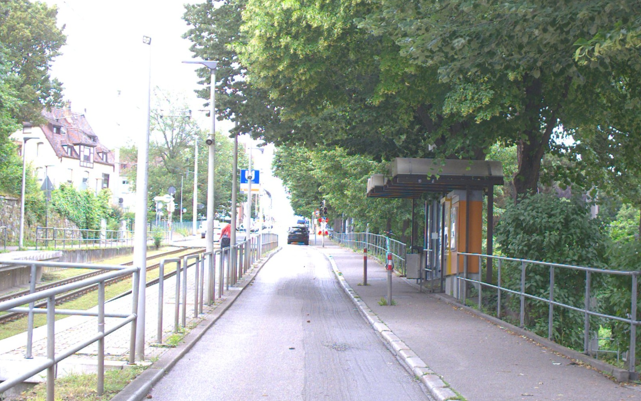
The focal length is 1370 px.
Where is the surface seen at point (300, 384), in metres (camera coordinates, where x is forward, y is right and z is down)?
(12.29, -0.18, 1.64)

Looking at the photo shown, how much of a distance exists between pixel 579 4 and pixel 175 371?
17.3 ft

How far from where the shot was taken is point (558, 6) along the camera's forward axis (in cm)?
1427

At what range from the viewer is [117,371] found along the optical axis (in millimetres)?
12539

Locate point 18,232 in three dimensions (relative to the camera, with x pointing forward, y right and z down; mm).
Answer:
(59317, -13075, 1402)

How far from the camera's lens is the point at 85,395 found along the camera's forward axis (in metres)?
10.7

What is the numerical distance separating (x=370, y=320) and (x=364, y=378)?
30.7 ft

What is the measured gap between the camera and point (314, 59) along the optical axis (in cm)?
2265

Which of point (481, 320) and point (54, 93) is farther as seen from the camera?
point (54, 93)

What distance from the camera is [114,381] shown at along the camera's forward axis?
11.8 metres

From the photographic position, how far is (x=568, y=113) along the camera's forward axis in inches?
869

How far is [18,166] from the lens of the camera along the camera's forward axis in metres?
57.5

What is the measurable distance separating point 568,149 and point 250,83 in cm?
957

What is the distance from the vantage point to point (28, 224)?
61593mm

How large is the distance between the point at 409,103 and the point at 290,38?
535cm

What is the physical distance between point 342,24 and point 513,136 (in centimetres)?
348

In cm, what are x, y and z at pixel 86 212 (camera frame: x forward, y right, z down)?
(7668, -1311, 64)

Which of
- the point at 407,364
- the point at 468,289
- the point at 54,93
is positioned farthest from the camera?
the point at 54,93

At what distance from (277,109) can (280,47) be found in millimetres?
7275

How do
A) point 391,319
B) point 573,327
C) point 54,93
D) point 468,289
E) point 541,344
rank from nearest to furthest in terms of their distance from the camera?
point 541,344 → point 573,327 → point 391,319 → point 468,289 → point 54,93

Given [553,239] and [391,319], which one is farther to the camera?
[391,319]

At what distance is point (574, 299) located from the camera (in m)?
20.1

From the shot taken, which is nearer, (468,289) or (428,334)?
(428,334)
